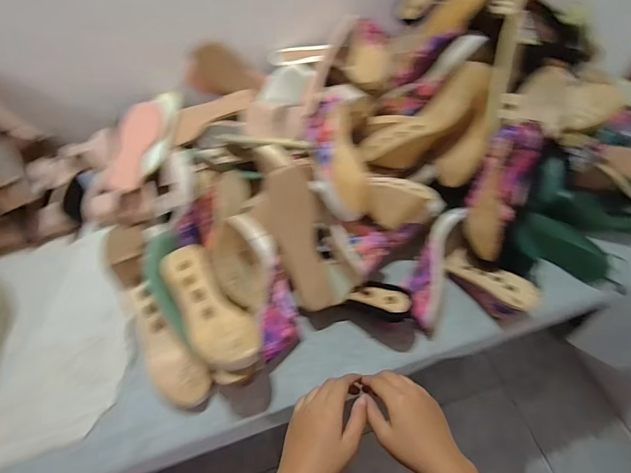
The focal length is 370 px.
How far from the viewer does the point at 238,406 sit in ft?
1.897

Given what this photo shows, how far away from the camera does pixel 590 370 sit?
1.242m

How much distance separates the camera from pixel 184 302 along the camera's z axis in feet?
1.857

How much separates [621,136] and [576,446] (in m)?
0.950

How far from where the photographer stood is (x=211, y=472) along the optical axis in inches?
47.74

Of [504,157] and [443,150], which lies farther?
[443,150]

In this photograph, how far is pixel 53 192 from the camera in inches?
27.43

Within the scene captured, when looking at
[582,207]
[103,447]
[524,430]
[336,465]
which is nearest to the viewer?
[336,465]

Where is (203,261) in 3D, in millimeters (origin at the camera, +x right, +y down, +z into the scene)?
(-180, 41, 600)

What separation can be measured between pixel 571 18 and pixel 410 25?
31.8 cm

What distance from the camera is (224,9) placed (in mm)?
810

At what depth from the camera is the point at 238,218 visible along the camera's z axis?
0.602 meters

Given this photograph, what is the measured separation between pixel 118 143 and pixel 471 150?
68.3cm

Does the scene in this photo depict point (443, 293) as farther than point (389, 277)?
No

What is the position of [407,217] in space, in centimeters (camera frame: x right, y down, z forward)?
(16.0, -3.4, 63.4)

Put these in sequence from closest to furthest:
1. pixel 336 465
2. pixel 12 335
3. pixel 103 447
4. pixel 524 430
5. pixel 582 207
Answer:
pixel 336 465
pixel 103 447
pixel 12 335
pixel 582 207
pixel 524 430

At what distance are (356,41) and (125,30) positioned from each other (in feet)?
1.576

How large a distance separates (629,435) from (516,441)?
34.6cm

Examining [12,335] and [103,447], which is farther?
[12,335]

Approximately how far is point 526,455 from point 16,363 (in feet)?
4.404

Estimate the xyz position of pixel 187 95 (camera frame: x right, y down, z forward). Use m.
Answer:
(-0.280, -0.309, 0.813)

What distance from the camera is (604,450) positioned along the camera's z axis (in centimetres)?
112.0

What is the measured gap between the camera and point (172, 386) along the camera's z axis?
57.5 cm
